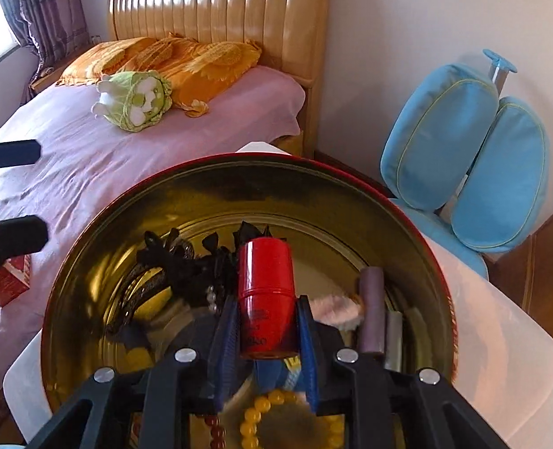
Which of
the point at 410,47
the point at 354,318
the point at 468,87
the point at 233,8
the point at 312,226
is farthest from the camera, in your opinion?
the point at 233,8

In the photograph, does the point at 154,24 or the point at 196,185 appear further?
the point at 154,24

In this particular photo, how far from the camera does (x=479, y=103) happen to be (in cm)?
41.7

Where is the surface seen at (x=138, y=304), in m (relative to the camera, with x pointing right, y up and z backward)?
(-0.110, -0.064, -0.192)

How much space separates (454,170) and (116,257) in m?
0.670

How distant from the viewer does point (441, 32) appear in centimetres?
57.7

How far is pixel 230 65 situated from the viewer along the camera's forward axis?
2.805 feet

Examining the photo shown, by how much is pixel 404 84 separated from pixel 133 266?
0.990 m

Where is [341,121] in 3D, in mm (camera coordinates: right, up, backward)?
(285, 450, -1109)

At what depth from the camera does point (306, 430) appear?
0.533 feet

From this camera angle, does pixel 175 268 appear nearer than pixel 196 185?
Yes

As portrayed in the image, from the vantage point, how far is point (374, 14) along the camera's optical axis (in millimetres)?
674

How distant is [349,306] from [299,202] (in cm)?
10.1

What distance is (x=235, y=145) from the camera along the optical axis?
2.592 feet

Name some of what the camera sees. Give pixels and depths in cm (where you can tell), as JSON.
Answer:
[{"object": "small red cylindrical case", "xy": [266, 295], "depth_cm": 11.0}, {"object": "open round tin", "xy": [423, 259], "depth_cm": 16.8}, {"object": "white table", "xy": [525, 366]}, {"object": "pink bed", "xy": [97, 152], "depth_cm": 72.8}, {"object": "yellow bead bracelet", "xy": [289, 438]}, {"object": "mauve tube", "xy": [371, 313], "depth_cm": 19.6}]

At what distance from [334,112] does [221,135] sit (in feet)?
1.932

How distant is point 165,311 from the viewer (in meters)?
0.199

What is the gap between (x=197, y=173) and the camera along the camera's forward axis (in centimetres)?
21.3
